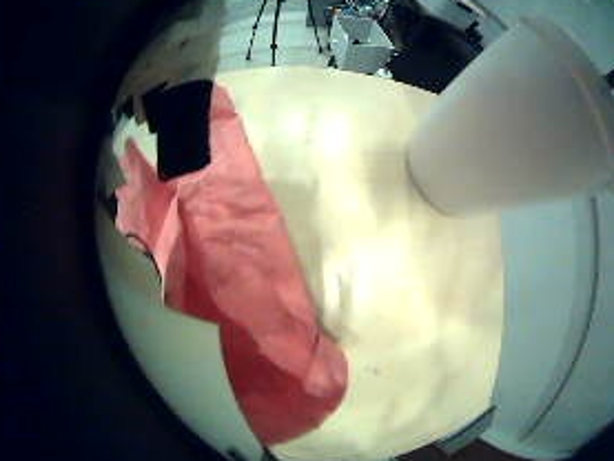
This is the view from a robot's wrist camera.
<question>Please report the distance between the lens and point column 413, row 300. Tell me briefly.</question>
<answer>6.5 in from the camera.</answer>
<question>Let me know the depth of point column 408, row 300. Tell me briefly.</question>
<answer>Somewhere near 6.6 in.</answer>
<question>Next, the distance between point column 431, row 346 and point column 333, row 114. Tell me briefly.</question>
<answer>About 13.3 in.</answer>
